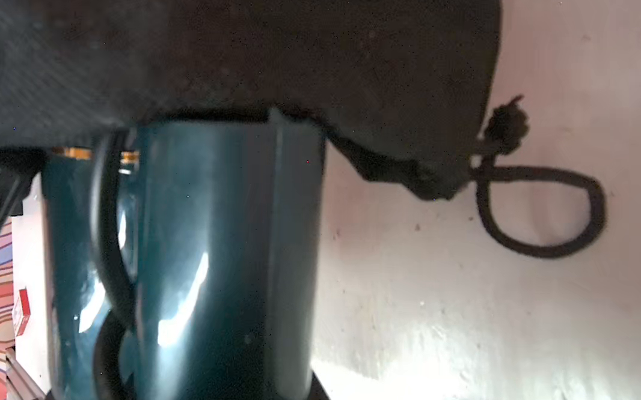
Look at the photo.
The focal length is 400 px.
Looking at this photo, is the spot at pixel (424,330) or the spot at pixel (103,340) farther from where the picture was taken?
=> the spot at pixel (424,330)
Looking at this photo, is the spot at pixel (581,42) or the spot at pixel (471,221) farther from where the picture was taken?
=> the spot at pixel (471,221)
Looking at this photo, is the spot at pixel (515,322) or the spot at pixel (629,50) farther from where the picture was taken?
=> the spot at pixel (515,322)
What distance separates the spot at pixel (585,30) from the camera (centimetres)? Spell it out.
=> thirteen centimetres
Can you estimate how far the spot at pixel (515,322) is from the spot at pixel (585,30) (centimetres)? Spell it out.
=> eight centimetres
